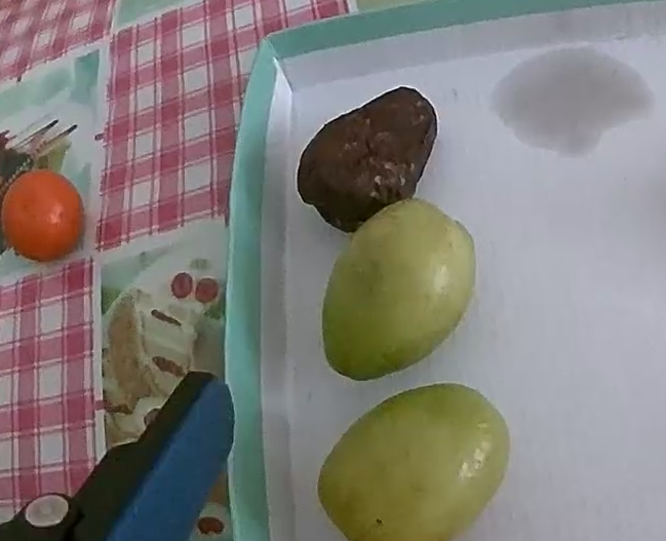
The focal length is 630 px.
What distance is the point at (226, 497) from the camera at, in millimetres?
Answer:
188 millimetres, roughly.
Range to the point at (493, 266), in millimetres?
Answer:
It's roughly 195 millimetres from the lens.
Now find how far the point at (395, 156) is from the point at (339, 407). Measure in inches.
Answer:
The distance is about 3.1 inches.
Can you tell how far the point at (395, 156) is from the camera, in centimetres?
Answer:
Approximately 19.5 centimetres.
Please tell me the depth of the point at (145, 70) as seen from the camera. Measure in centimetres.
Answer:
28.0 centimetres or so.
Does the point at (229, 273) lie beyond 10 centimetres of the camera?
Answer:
Yes.
